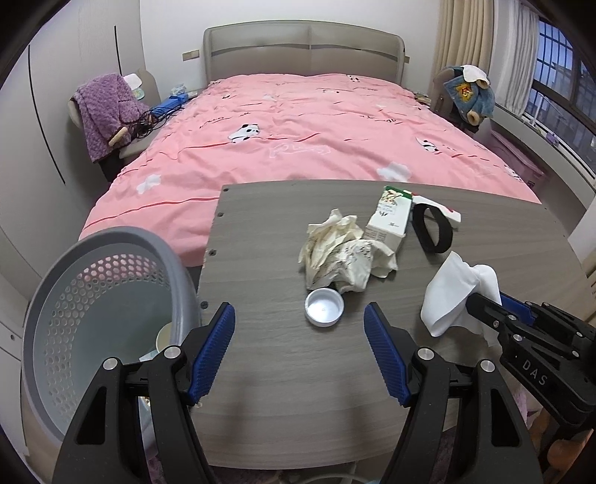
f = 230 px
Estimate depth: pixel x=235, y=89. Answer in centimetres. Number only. 113.4
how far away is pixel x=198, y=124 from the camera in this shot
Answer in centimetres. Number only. 71.0
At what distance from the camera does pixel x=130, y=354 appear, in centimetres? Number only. 29.9
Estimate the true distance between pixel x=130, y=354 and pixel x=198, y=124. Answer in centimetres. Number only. 79.3
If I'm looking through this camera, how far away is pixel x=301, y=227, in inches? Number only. 9.7
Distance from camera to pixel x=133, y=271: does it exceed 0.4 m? No
